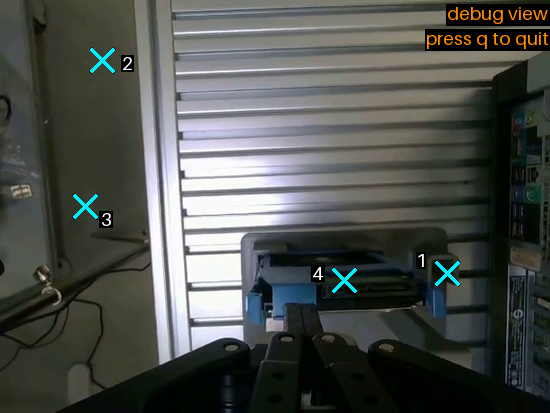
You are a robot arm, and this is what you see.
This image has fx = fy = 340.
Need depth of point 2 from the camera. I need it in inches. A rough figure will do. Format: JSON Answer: {"estimate_in": 45}
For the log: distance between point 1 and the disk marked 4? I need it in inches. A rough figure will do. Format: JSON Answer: {"estimate_in": 6}
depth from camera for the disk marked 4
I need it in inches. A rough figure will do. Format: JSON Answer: {"estimate_in": 8}
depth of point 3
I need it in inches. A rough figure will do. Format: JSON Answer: {"estimate_in": 46}
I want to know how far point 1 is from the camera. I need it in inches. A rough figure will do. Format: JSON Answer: {"estimate_in": 13}
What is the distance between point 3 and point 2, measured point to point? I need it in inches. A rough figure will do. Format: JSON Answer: {"estimate_in": 20}
